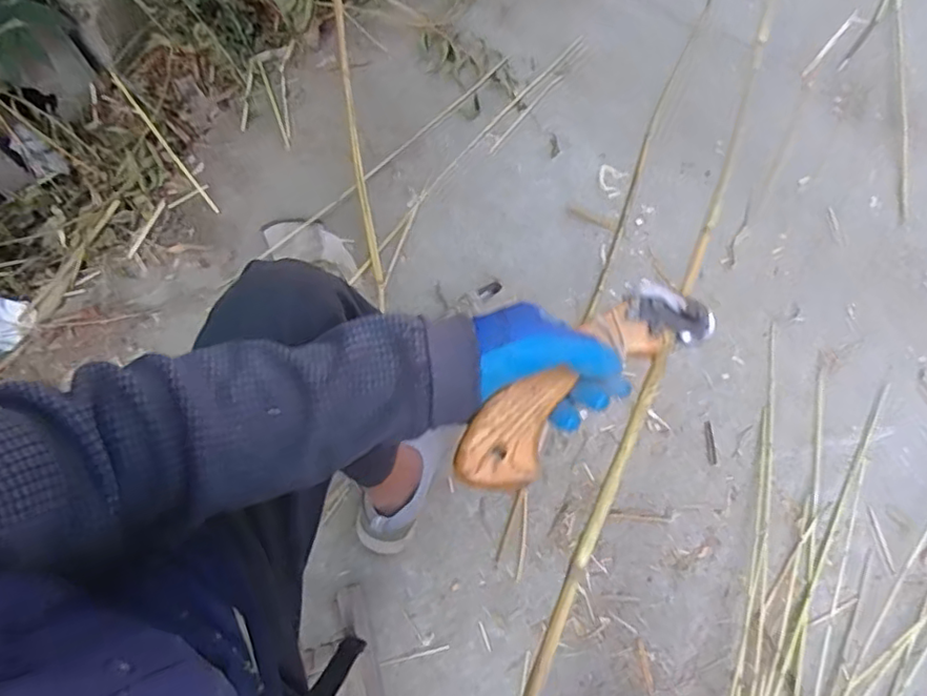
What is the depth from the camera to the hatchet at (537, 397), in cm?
43.5
